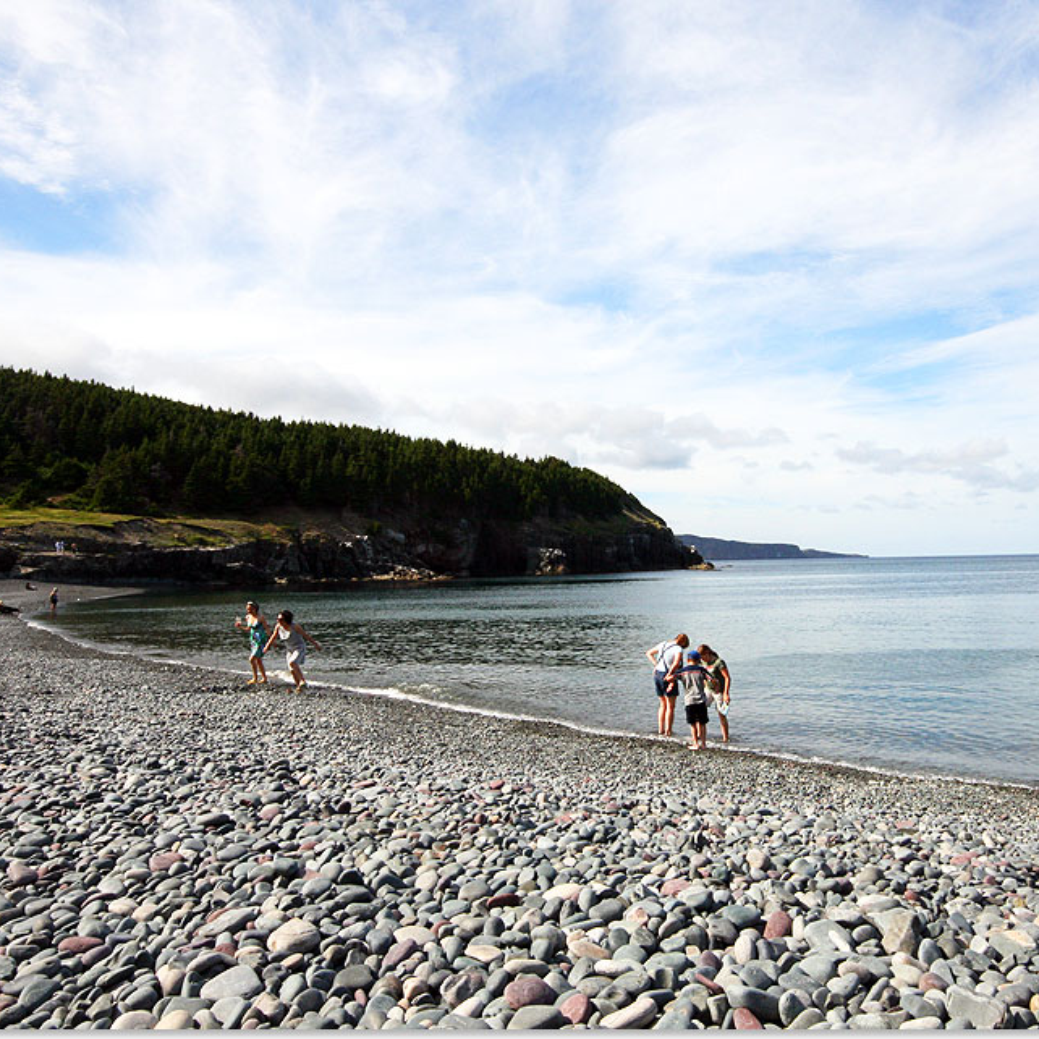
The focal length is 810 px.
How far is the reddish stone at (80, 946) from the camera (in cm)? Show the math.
Endpoints: (58, 949), (102, 939)
Physical size ≈ 35.7 cm
Apparent size = √((102 - 58)² + (949 - 939)²) = 45 px
Distance = focal length × physical size / apparent size = 810 × 35.7 / 45 = 642.6 cm
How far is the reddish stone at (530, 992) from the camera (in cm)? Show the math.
Endpoints: (503, 996), (554, 989)
Physical size ≈ 36.0 cm
Apparent size = √((554 - 503)² + (996 - 989)²) = 51 px
Distance = focal length × physical size / apparent size = 810 × 36.0 / 51 = 571.8 cm
